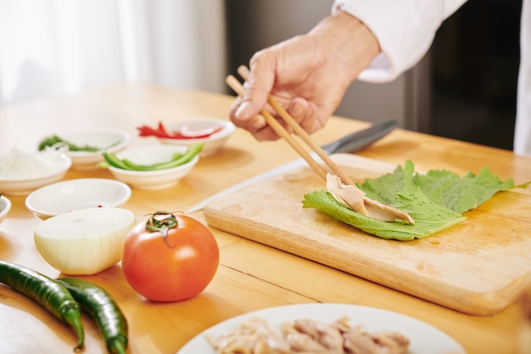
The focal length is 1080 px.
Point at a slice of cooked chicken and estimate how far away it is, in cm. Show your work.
Location: (363, 202)
Opposite edges: (326, 183), (413, 223)
Apparent size = sqrt((413 - 326)**2 + (223 - 183)**2) = 96 px
True size ~ 8.0 cm
Distance = focal length * true size / apparent size = 1080 * 8.0 / 96 = 90.0 cm
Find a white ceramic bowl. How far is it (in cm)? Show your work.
Location: (76, 196)
Opposite edges: (25, 203), (130, 188)
Apparent size = sqrt((130 - 25)**2 + (203 - 188)**2) = 106 px
True size ~ 9.8 cm
Distance = focal length * true size / apparent size = 1080 * 9.8 / 106 = 99.8 cm
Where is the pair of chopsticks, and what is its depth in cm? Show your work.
Location: (294, 128)
Opposite edges: (228, 75), (352, 184)
Apparent size = sqrt((352 - 228)**2 + (184 - 75)**2) = 165 px
True size ~ 16.3 cm
Distance = focal length * true size / apparent size = 1080 * 16.3 / 165 = 106.7 cm
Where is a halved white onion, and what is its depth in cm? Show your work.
Location: (84, 239)
Opposite edges: (37, 250), (135, 224)
Apparent size = sqrt((135 - 37)**2 + (250 - 224)**2) = 101 px
True size ~ 8.0 cm
Distance = focal length * true size / apparent size = 1080 * 8.0 / 101 = 85.5 cm
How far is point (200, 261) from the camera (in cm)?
80.0
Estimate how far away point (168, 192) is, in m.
1.056
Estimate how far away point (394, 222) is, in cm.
88.1
